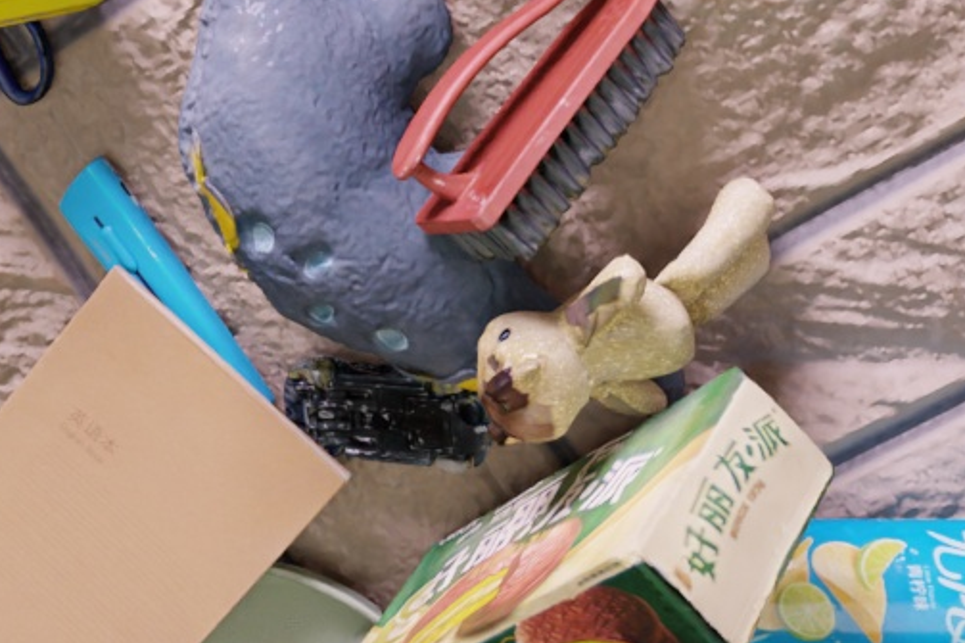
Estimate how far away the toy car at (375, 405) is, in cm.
82.6
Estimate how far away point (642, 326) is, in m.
0.711
